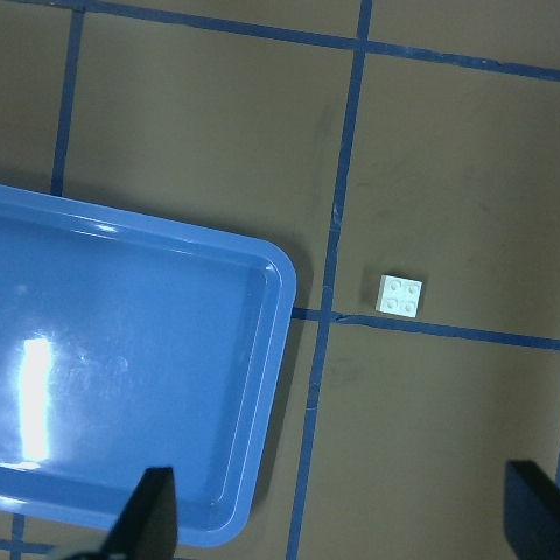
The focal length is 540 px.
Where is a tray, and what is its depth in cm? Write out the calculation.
Location: (103, 343)
Edge pixels: (50, 518), (112, 209)
Span in pixels = √((112 − 50)² + (518 − 209)²) = 315 px
True span ≈ 26.3 cm
Depth = focal length × true span ÷ span in pixels = 540 × 26.3 ÷ 315 = 45.1 cm
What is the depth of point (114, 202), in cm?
47.2
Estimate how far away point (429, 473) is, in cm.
49.7
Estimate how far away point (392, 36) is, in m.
0.473
